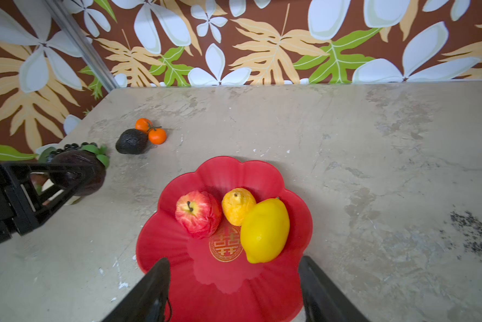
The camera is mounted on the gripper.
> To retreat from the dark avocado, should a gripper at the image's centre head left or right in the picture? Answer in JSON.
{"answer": "right"}
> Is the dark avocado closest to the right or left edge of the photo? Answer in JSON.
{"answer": "left"}
